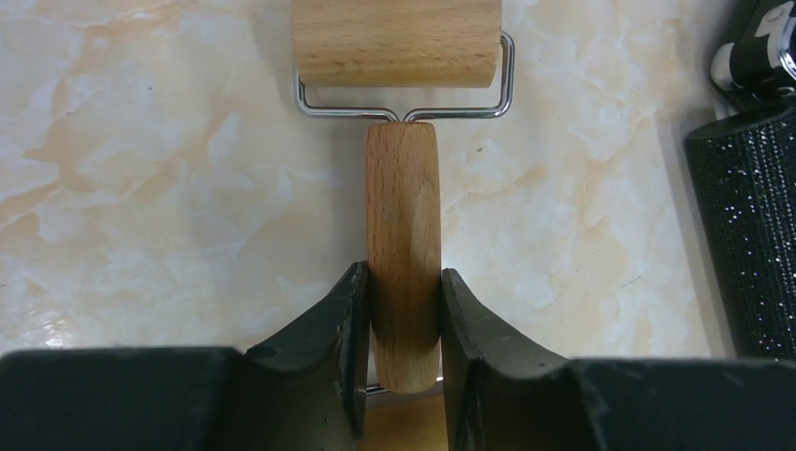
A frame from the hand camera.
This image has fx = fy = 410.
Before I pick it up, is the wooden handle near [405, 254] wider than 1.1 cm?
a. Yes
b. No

a.

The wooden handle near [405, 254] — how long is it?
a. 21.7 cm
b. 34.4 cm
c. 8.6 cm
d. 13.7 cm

c.

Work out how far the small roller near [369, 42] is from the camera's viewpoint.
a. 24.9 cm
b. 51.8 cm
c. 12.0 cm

c.

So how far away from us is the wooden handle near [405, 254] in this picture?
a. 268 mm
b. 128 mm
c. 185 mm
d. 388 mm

b.

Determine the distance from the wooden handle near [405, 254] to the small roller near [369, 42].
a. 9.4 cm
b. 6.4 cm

b.

